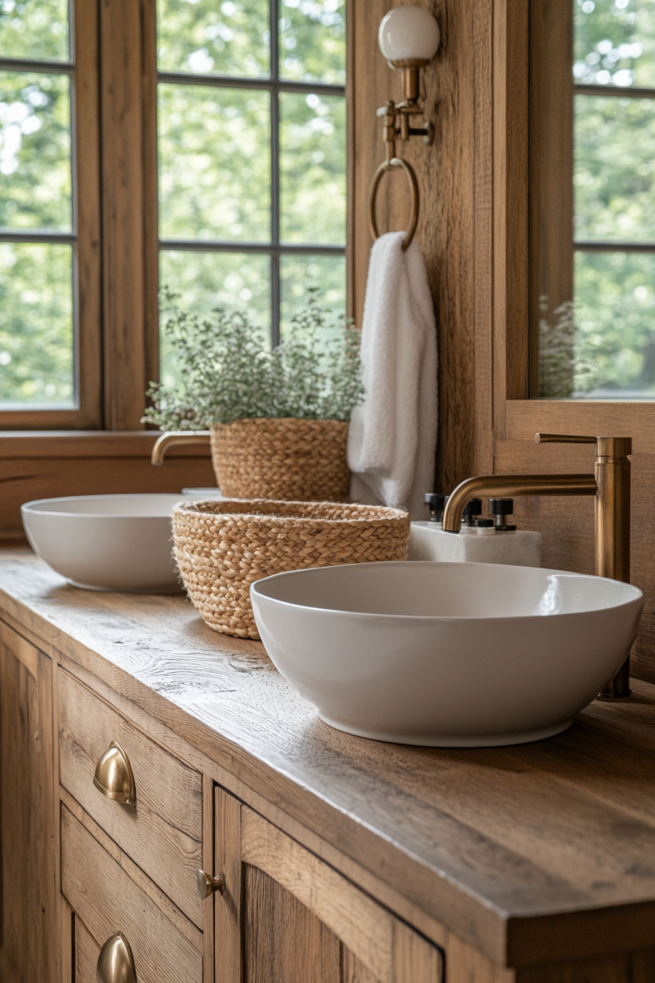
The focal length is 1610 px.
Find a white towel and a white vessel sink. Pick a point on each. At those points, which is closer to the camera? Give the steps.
White towel: pixel (397, 383), depth ≈ 247.4 cm
White vessel sink: pixel (445, 646), depth ≈ 150.6 cm
Compare the depths: 150.6 < 247.4
Closer: white vessel sink
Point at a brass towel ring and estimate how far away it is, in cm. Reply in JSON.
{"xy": [411, 189], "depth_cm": 252.0}
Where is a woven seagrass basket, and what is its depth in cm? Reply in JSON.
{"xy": [273, 548], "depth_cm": 198.5}
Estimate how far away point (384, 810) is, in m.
1.447
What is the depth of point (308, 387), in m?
2.615
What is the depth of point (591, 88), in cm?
208.3
